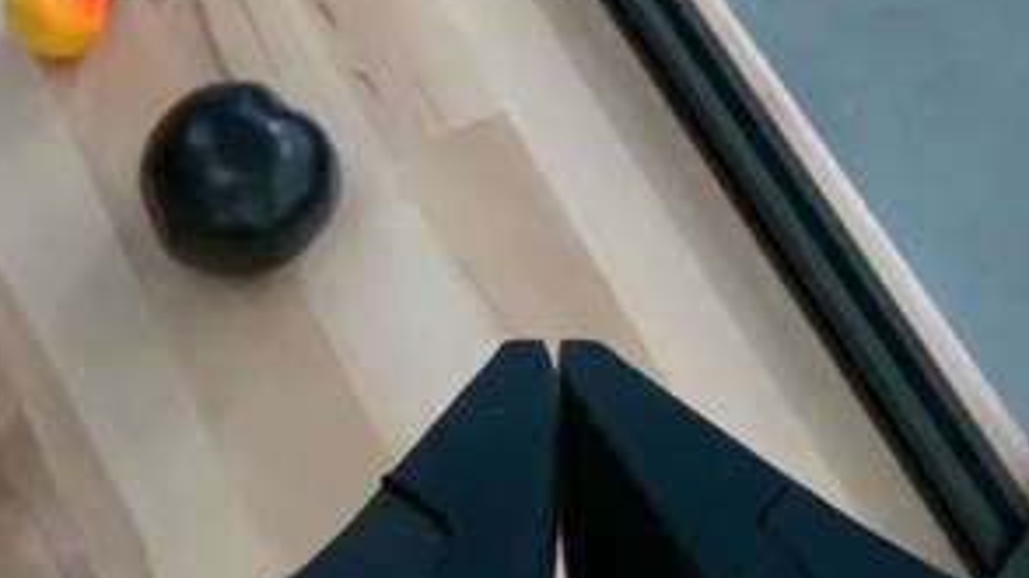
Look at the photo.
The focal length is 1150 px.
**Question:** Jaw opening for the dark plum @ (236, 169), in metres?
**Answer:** 0.057 metres

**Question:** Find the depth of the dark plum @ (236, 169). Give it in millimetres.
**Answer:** 322 millimetres

